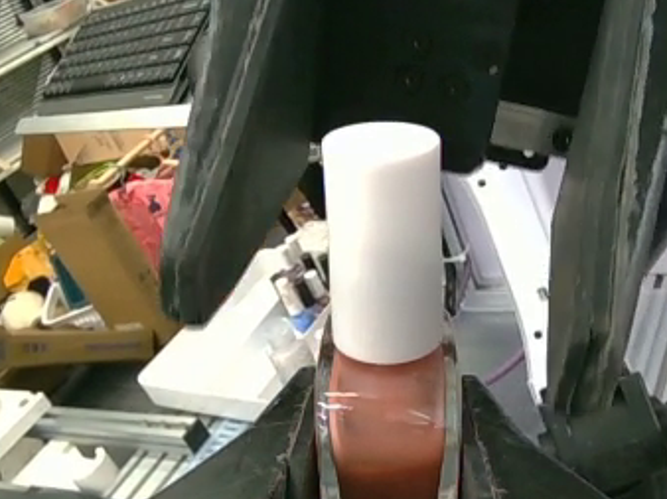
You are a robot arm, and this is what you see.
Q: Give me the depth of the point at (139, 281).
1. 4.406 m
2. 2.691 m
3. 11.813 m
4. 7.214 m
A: 2
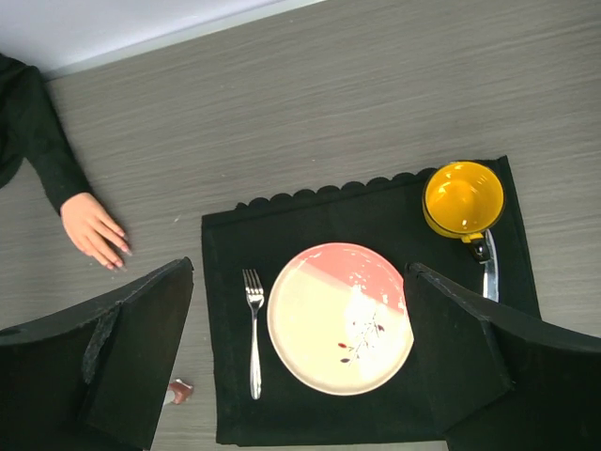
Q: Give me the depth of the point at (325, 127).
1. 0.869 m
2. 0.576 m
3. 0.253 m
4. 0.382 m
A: 2
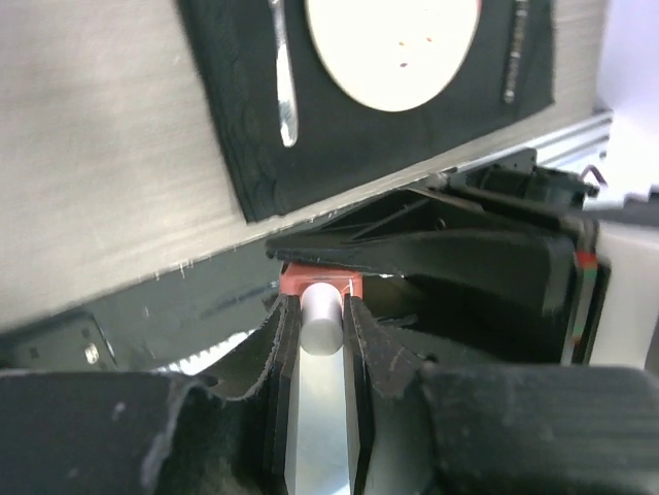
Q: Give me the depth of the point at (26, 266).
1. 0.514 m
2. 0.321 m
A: 2
